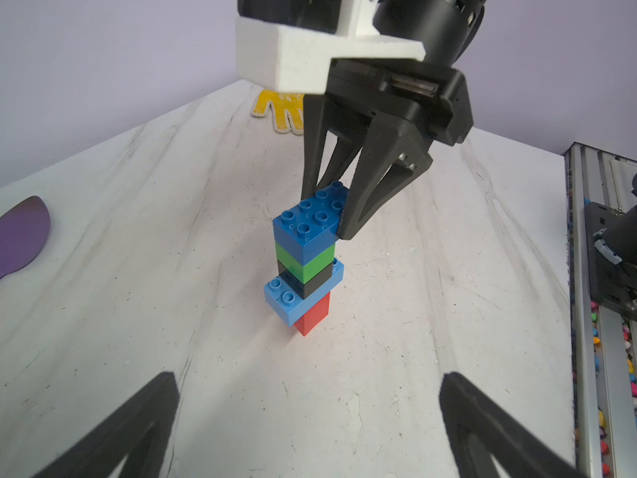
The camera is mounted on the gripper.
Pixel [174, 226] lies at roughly 35 cm from the camera.
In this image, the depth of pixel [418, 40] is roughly 14 cm.
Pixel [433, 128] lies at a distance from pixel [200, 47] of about 60 cm.
